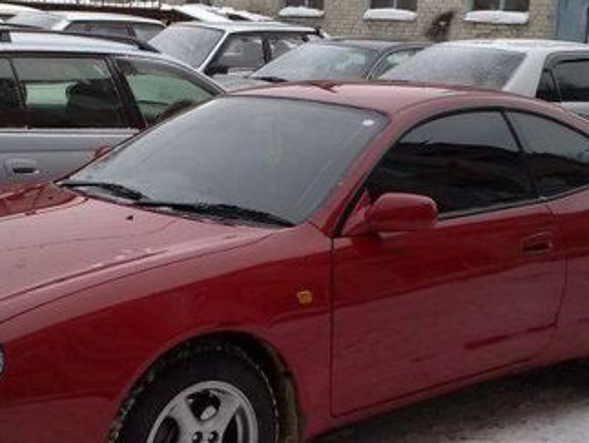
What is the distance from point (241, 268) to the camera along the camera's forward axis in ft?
10.9

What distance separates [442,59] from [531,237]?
5.16 metres

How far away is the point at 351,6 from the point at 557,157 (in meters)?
18.8

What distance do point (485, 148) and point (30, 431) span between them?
2.25 meters

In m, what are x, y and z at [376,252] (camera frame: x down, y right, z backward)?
(0.11, 0.28, -3.65)

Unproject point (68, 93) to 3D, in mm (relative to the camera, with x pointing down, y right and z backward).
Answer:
(-729, -1295, -5987)

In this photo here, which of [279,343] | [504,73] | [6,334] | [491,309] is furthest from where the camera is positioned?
[504,73]

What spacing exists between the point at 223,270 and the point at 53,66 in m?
3.05

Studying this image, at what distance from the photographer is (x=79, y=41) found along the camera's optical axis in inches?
247

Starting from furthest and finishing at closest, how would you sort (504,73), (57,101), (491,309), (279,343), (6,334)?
(504,73) → (57,101) → (491,309) → (279,343) → (6,334)

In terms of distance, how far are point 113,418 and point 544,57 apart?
6572 millimetres

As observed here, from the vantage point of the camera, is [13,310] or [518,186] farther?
[518,186]

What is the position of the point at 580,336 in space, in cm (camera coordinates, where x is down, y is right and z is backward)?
(49, 123, -451)

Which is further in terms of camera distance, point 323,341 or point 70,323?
point 323,341

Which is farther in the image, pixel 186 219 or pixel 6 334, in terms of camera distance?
pixel 186 219

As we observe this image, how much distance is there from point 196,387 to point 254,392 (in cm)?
24

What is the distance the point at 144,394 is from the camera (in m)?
3.09

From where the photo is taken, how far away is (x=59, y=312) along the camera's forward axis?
2943mm

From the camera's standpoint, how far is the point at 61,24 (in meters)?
12.2

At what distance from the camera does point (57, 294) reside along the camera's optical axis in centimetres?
300

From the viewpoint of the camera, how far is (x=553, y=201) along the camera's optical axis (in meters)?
4.38

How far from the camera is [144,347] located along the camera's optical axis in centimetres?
303

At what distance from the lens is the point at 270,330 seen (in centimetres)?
334
